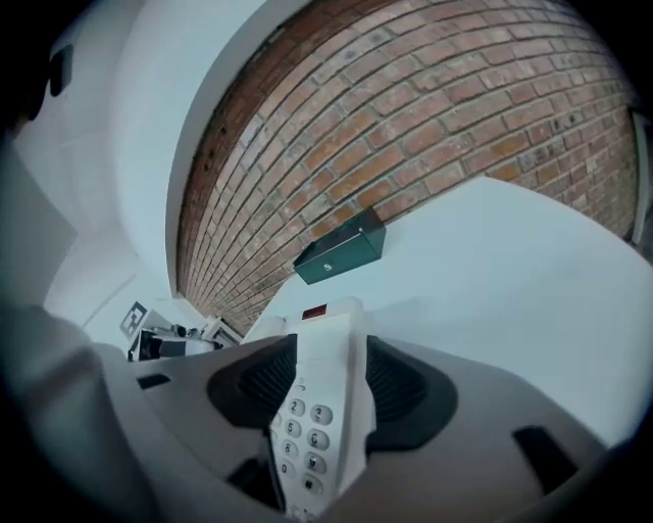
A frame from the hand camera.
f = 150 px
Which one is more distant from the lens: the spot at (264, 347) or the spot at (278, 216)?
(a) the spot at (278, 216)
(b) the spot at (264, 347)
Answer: (a) the spot at (278, 216)
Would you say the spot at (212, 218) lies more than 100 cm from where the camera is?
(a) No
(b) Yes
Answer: (a) No
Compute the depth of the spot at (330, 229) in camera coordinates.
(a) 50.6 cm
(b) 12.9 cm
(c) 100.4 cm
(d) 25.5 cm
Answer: (a) 50.6 cm
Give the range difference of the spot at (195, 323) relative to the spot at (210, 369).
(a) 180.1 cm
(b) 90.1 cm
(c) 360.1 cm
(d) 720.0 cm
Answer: (a) 180.1 cm
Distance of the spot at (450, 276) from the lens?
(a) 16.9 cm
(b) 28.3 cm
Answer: (a) 16.9 cm
